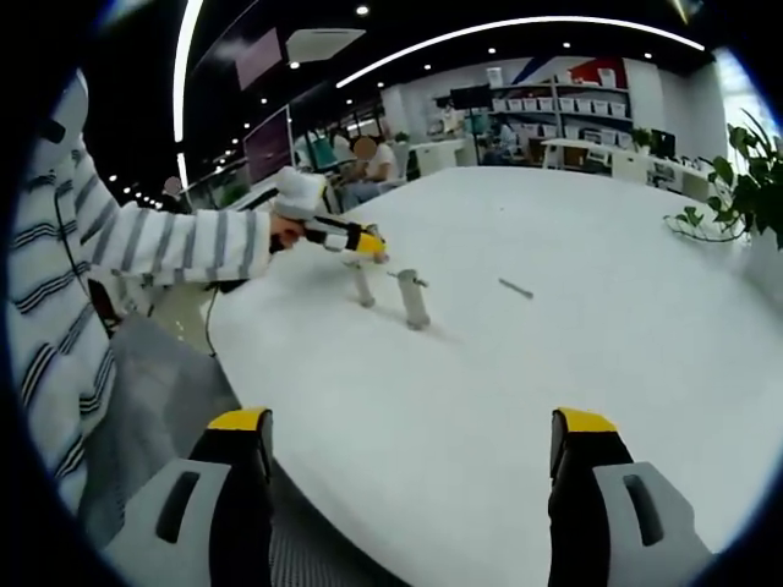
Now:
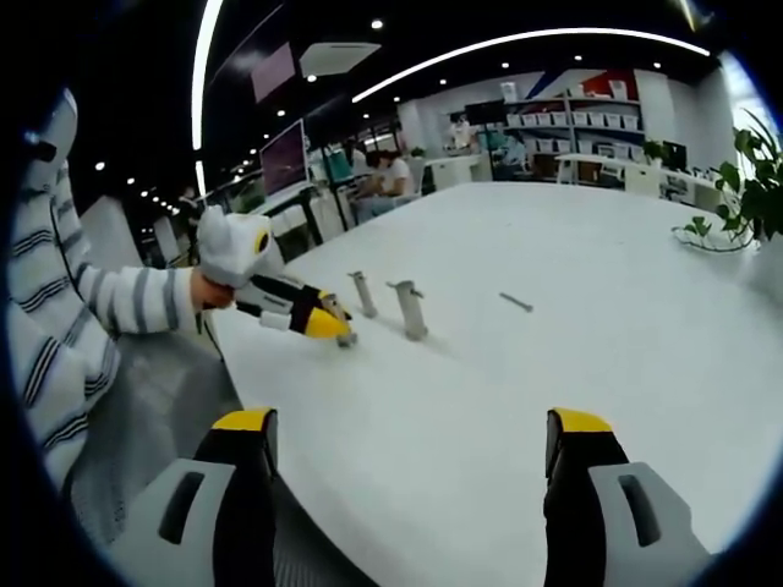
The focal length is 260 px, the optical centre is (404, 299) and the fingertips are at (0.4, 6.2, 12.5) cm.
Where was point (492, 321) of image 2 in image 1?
[492, 308]
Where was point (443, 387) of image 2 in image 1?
[449, 377]
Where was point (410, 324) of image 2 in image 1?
[412, 313]
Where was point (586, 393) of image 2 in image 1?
[585, 383]
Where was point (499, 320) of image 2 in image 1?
[499, 307]
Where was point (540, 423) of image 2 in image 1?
[542, 421]
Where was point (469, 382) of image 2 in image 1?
[474, 372]
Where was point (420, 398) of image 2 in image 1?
[426, 389]
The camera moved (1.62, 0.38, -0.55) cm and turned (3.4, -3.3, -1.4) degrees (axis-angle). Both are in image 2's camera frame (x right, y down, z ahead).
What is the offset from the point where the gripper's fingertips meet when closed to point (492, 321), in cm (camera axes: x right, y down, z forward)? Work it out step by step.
Same point in image 1: (492, 308)
Lens distortion: small
Without the rotation = (492, 308) rotated by (-3.4, 3.3, 1.4) degrees = (509, 326)
Disparity in x = 509 - 492 = 17 px
Pixels from centre = 509 - 404 = 105 px
Depth = (focal length × move right - pixels from centre × move ahead) / disparity = (260 × 1.62 - 105 × (-0.55)) / 17 = (421.2 - (-57.75)) / 17 = 478.95 / 17 = 28.2 cm
Right of the camera ≈ 10.0 cm
Down from the camera ≈ 2.5 cm
From the fingertips = (right, down, depth) - fingertips = (10.0, 2.5, 28.2) - (0.4, 6.2, 12.5) = (9.6, -3.7, 15.7) cm
Between the fingers? no
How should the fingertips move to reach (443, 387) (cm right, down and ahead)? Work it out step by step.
Same point in image 1: (449, 377)
Lens distortion: small
Without the rotation = (449, 377) rotated by (-3.4, 3.3, 1.4) degrees = (463, 396)
Disparity in x = 463 - 443 = 20 px
Pixels from centre = 463 - 404 = 59 px
Depth = (focal length × move right - pixels from centre × move ahead) / disparity = (260 × 1.62 - 59 × (-0.55)) / 20 = (421.2 - (-32.45)) / 20 = 453.65 / 20 = 22.7 cm
Right of the camera ≈ 3.6 cm
Down from the camera ≈ 8.1 cm
From the fingertips = (right, down, depth) - fingertips = (3.6, 8.1, 22.7) - (0.4, 6.2, 12.5) = (3.2, 1.9, 10.2) cm
Between the fingers? no
